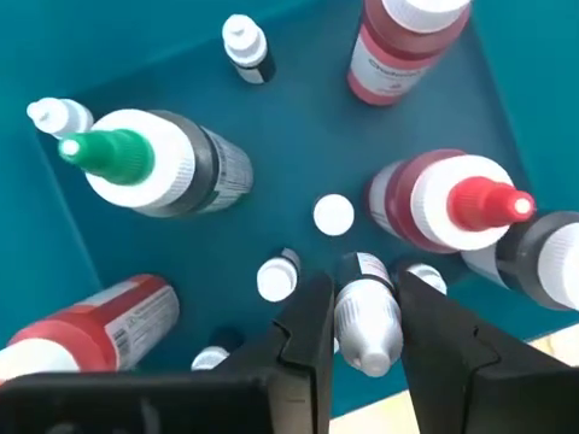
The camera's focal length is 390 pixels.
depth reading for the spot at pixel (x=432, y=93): 195 mm
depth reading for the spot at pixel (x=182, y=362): 212 mm
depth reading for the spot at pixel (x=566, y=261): 109 mm
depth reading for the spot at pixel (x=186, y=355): 212 mm
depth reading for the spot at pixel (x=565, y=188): 173 mm
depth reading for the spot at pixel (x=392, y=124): 198 mm
